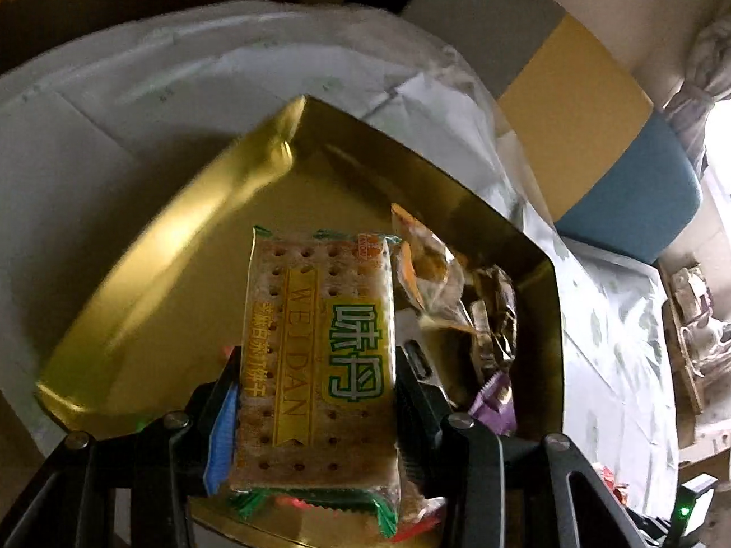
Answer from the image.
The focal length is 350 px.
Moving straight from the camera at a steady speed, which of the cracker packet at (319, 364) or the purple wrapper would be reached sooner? The cracker packet
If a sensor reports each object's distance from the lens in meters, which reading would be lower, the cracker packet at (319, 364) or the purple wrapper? The cracker packet
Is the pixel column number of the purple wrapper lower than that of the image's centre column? No
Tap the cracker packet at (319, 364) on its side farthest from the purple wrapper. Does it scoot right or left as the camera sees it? Right
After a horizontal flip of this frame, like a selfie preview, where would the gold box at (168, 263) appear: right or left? Right
